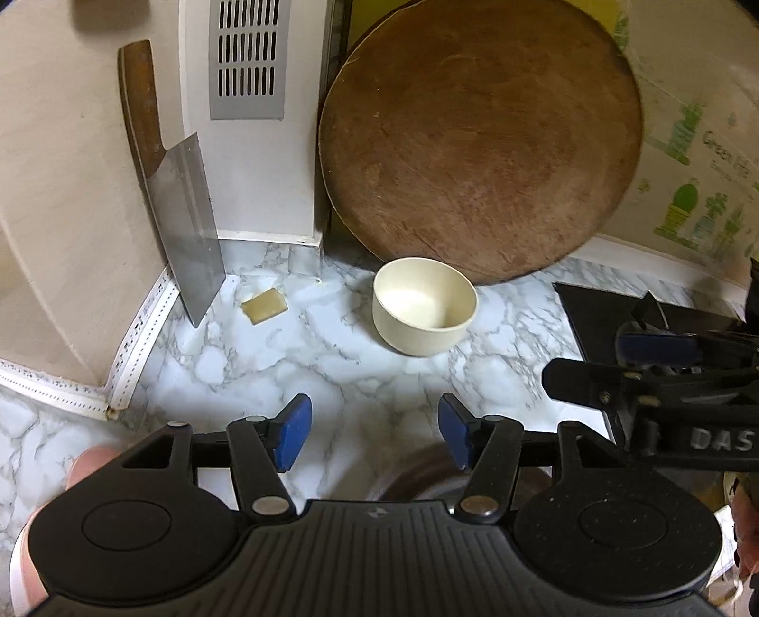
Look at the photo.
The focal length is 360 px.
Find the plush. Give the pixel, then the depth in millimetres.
I don't see the plush anywhere in the frame.
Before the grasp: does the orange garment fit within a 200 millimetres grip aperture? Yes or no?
I can't see the orange garment here.
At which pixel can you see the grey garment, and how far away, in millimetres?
No grey garment in view, so I can't say.
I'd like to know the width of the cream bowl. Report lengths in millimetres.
About 115 millimetres, judging by the image.
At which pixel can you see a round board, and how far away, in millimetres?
[479, 143], 320 millimetres
